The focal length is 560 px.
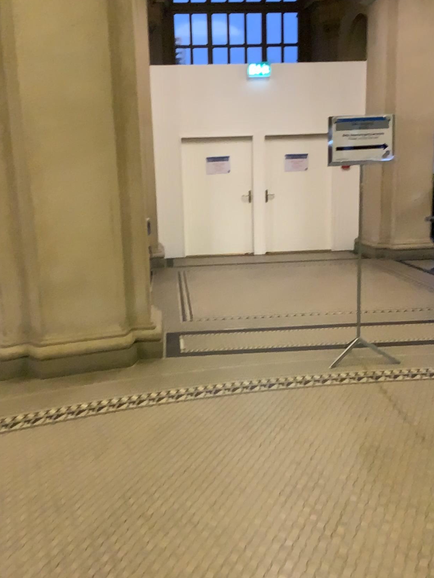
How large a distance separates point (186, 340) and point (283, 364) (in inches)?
35.5

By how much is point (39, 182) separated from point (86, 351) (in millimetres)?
1234

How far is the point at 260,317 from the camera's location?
497 centimetres

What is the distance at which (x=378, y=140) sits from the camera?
153 inches

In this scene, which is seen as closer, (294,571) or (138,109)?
(294,571)

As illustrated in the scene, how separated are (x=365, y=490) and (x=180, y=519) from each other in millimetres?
815

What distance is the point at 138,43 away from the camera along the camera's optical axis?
13.0 feet

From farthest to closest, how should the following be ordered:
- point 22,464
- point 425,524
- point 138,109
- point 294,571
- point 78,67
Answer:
point 138,109, point 78,67, point 22,464, point 425,524, point 294,571

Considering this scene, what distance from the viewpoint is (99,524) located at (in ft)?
7.42

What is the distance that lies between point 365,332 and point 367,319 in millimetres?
208

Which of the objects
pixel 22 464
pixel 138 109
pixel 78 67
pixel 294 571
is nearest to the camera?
pixel 294 571

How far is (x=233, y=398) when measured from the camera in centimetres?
352

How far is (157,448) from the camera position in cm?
289

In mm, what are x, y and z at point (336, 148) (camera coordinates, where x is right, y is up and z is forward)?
(821, 967, 3845)

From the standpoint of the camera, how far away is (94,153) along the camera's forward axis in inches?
153

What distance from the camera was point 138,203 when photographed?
13.8 feet

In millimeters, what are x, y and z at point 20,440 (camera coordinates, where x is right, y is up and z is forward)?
(-1063, -820, 3024)

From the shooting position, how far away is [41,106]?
3.70 m

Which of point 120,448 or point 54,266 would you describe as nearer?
point 120,448

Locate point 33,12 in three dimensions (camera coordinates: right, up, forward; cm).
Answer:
(-119, 179, 360)

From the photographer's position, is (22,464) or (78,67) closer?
(22,464)

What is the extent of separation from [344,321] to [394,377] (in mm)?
1142

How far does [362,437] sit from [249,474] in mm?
699
